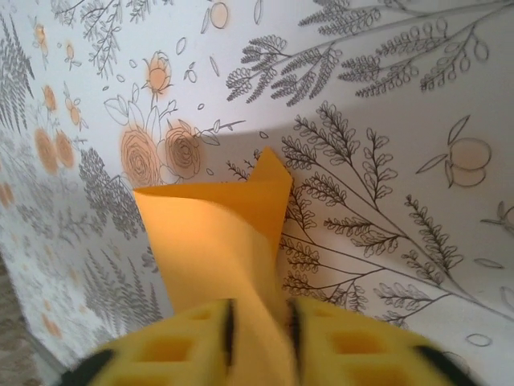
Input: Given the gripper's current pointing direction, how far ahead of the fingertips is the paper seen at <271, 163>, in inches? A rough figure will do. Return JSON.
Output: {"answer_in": 2}
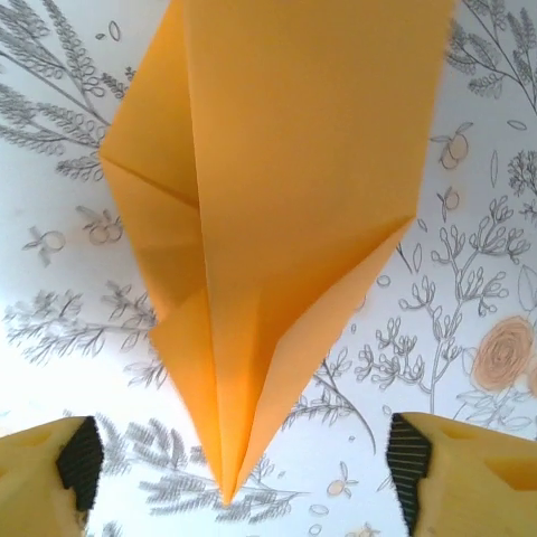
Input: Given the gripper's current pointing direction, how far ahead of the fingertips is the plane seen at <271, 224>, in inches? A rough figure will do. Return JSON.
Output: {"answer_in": 2}
